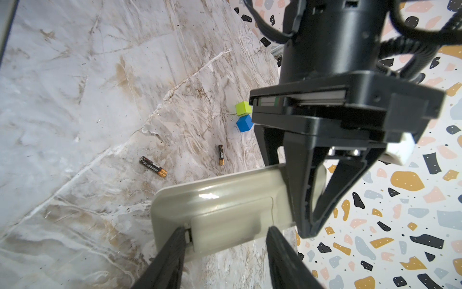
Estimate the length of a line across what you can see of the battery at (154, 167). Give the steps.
Real size ≈ 4.5 cm
Edges: (140, 158), (166, 175)
Size in the image = √((166 − 140)² + (175 − 158)²) = 31 px
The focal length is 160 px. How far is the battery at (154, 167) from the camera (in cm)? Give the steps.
Distance = focal length × real size ÷ size in the image = 160 × 4.5 ÷ 31 = 23.2 cm
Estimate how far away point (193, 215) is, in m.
0.094
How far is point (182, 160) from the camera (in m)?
0.288
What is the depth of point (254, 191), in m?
0.106
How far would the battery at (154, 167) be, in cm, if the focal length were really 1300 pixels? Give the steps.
Distance = focal length × real size ÷ size in the image = 1300 × 4.5 ÷ 31 = 188.7 cm
